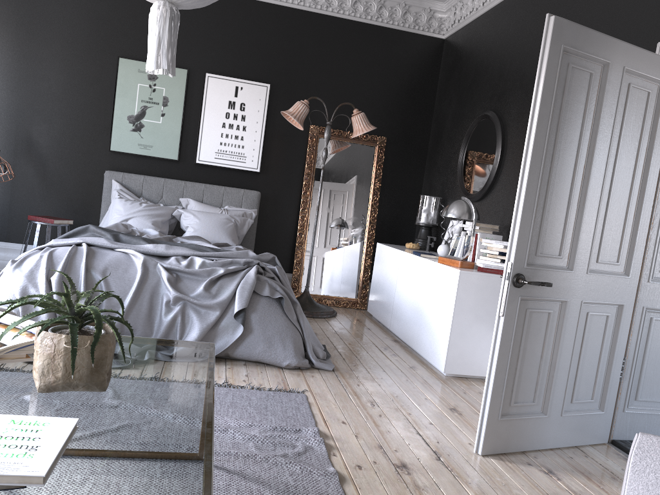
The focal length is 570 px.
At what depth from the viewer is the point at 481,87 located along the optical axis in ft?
19.8

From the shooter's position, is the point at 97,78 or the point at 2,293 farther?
the point at 97,78

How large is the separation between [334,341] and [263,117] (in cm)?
303

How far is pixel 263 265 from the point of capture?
4.62m

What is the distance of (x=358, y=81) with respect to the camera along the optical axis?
710 cm

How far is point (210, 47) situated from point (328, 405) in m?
4.83

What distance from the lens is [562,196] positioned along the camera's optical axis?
3.16m

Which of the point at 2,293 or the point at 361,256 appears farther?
the point at 361,256

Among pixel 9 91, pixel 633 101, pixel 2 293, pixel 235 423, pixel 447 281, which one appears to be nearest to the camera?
pixel 235 423

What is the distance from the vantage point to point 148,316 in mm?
4166

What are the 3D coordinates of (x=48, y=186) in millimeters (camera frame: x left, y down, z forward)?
(3231, -831, 6564)

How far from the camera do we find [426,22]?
7110 mm

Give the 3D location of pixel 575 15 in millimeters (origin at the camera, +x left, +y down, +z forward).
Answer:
(-1936, -1920, 4500)

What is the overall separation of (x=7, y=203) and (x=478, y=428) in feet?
19.1

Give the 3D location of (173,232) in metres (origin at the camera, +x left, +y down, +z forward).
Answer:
(1.84, -0.31, 6.71)

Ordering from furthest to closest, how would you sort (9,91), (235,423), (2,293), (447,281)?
(9,91) → (447,281) → (2,293) → (235,423)

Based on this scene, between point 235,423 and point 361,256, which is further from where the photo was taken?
point 361,256

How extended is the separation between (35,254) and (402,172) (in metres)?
4.50

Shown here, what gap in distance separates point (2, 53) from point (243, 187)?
9.84 ft

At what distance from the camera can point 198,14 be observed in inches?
262

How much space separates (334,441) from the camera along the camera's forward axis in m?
3.10

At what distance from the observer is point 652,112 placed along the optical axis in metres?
3.38

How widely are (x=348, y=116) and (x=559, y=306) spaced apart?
385 centimetres
